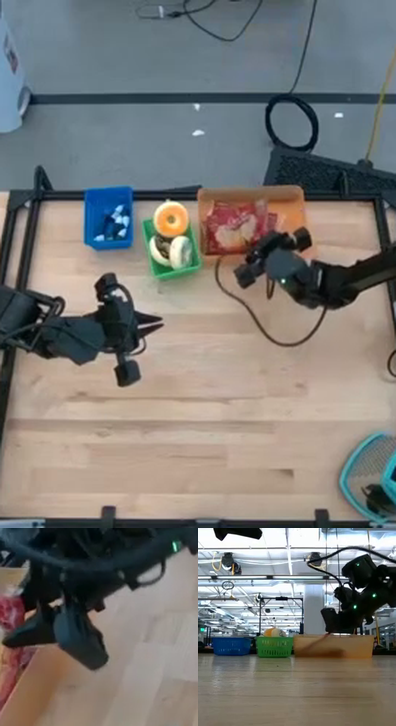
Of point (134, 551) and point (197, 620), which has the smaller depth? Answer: point (134, 551)
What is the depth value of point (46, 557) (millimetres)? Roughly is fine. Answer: 328 mm
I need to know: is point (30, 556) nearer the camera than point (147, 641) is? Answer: yes
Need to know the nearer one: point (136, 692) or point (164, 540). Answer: point (164, 540)
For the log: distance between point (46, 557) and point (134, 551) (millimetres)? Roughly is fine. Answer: 69 mm
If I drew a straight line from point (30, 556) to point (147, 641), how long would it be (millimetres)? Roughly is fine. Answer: 204 mm
